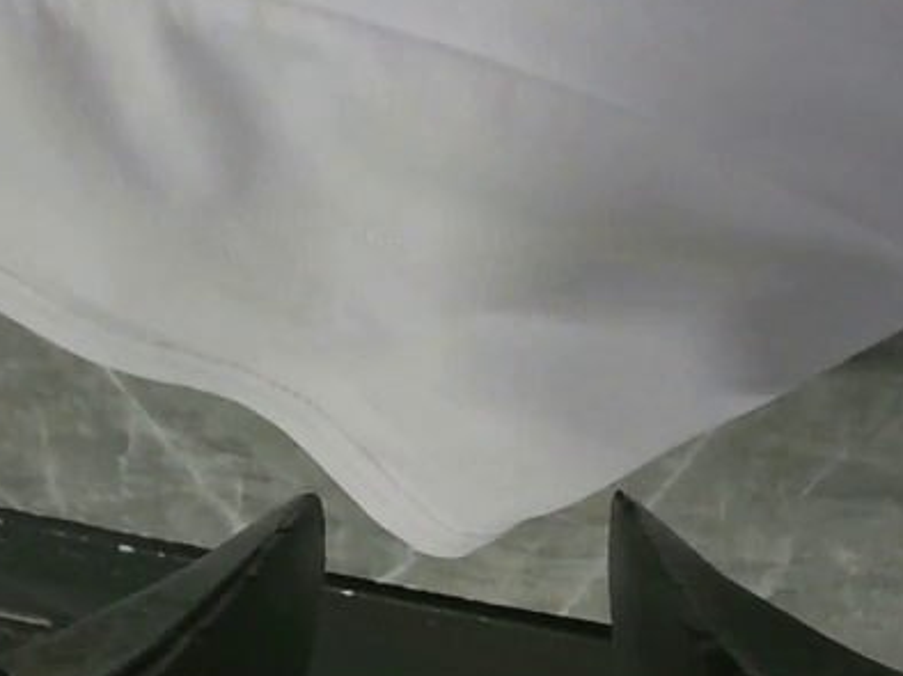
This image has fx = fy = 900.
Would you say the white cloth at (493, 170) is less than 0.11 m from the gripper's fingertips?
yep
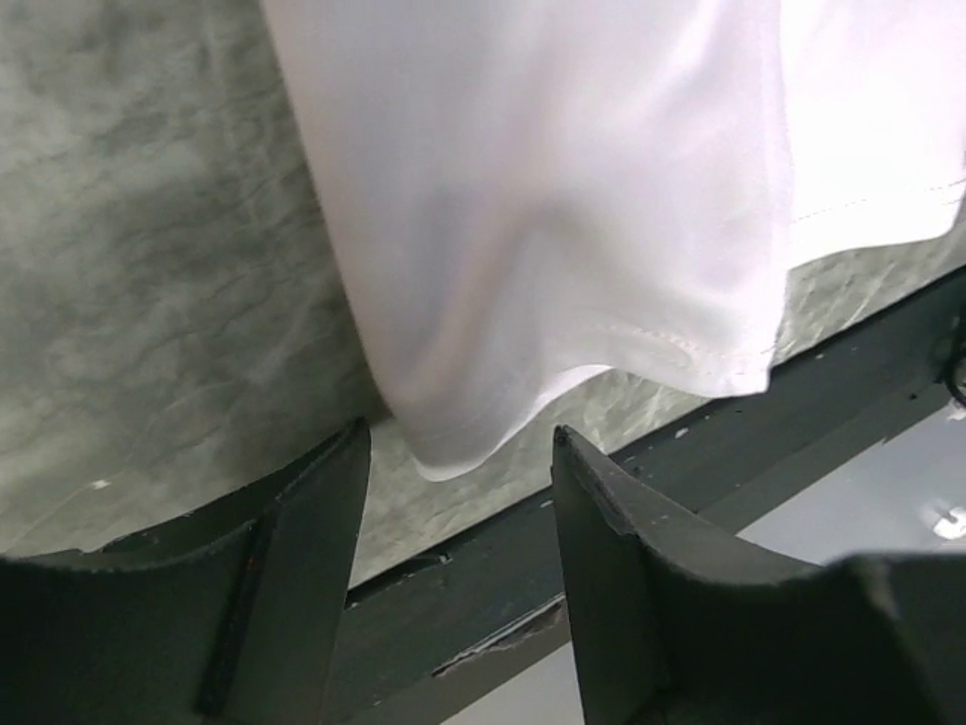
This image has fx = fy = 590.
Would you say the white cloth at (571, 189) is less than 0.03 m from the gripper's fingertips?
nope
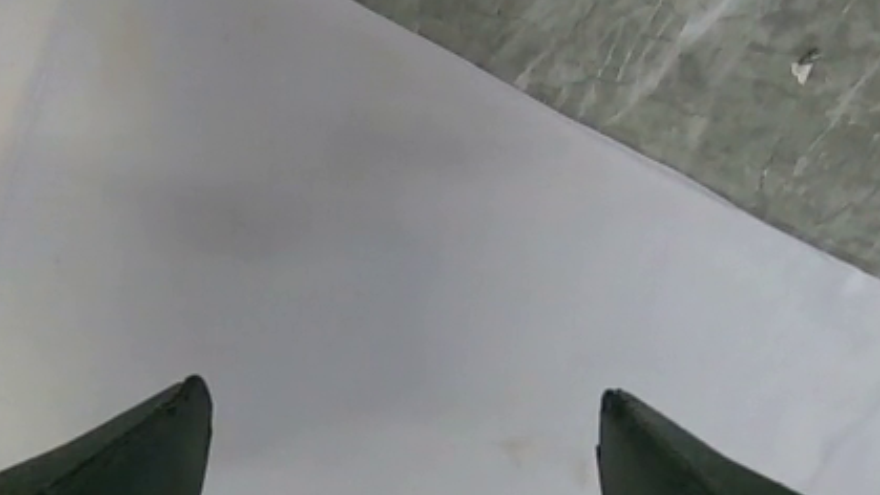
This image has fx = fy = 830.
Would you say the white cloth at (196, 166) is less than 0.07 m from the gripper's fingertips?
nope
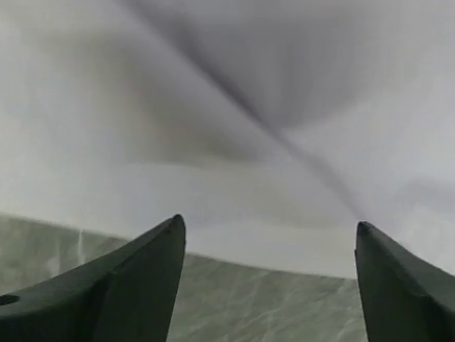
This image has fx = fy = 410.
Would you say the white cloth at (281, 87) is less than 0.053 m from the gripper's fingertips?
nope
